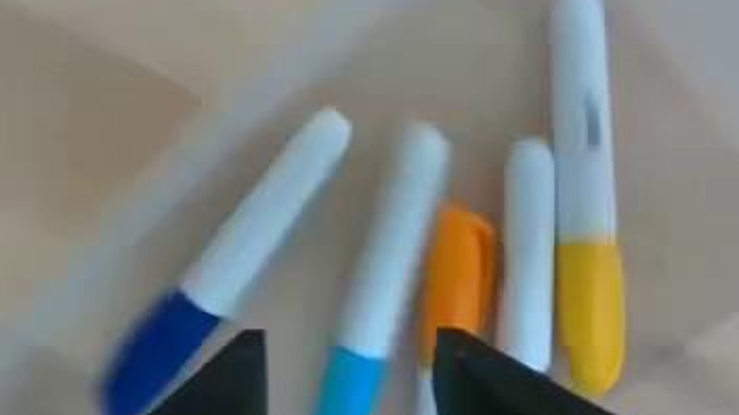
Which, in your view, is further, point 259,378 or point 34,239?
point 34,239

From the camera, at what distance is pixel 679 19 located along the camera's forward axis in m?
0.153

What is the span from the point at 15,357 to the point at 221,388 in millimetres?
107

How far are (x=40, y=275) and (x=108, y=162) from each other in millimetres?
33

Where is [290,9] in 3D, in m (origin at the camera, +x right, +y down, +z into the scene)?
(-0.017, -0.042, 0.147)

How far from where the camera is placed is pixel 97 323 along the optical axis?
0.159 metres

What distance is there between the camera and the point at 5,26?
0.468ft

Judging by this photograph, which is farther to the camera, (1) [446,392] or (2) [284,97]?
(2) [284,97]

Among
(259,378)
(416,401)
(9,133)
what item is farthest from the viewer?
(416,401)

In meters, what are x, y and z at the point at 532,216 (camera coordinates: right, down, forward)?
(0.035, 0.002, 0.152)

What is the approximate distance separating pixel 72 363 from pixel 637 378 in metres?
0.140

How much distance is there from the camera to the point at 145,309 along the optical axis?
0.160 m

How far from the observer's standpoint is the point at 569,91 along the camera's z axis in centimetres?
15.1

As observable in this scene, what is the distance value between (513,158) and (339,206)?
0.130 feet

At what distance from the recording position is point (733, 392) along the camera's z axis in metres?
0.175

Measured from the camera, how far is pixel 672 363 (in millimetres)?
172

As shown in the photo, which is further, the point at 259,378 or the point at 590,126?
the point at 590,126

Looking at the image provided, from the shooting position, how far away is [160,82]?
0.148 m

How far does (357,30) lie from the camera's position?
14.9cm

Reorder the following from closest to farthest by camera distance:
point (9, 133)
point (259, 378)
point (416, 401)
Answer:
point (259, 378) → point (9, 133) → point (416, 401)

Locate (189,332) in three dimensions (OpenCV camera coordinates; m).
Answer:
(-0.040, 0.028, 0.149)

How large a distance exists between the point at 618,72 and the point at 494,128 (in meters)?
0.028
